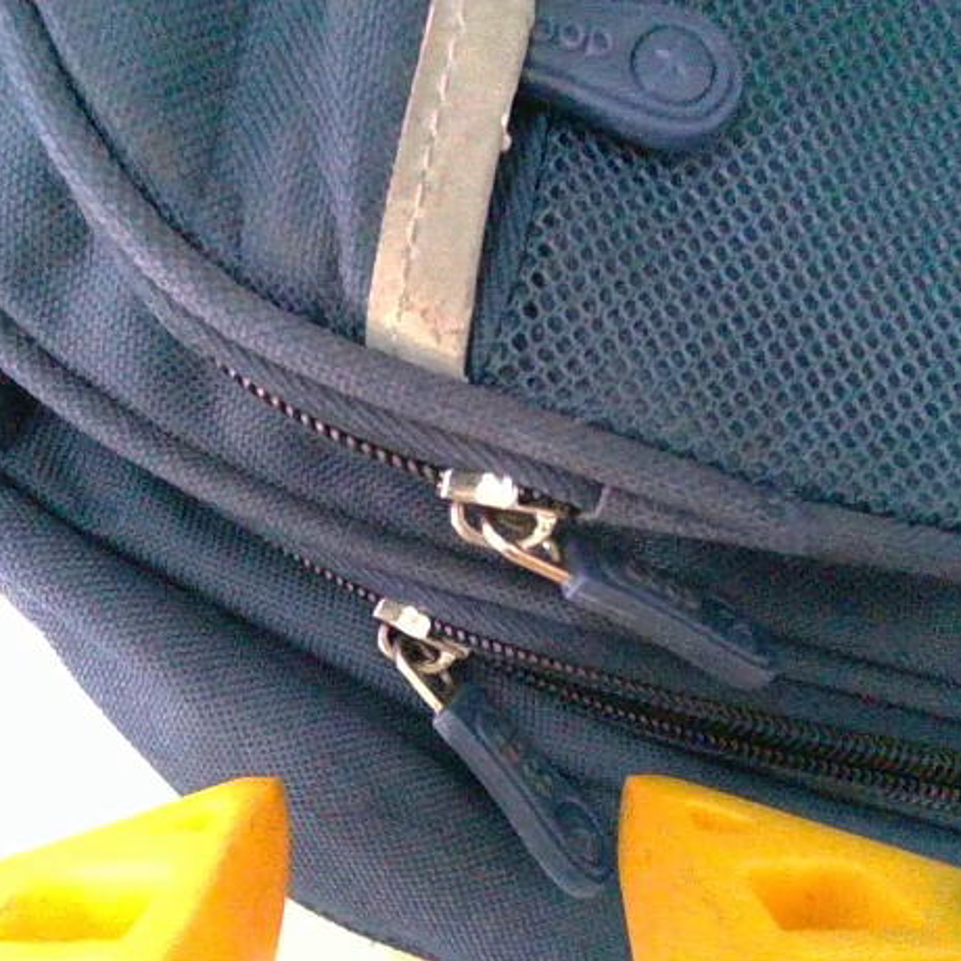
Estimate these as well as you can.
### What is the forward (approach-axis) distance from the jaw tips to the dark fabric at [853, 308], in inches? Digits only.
0.5

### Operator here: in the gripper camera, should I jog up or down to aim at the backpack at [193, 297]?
up

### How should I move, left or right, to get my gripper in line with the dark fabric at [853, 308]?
right

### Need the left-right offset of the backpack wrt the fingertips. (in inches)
0.9 to the left

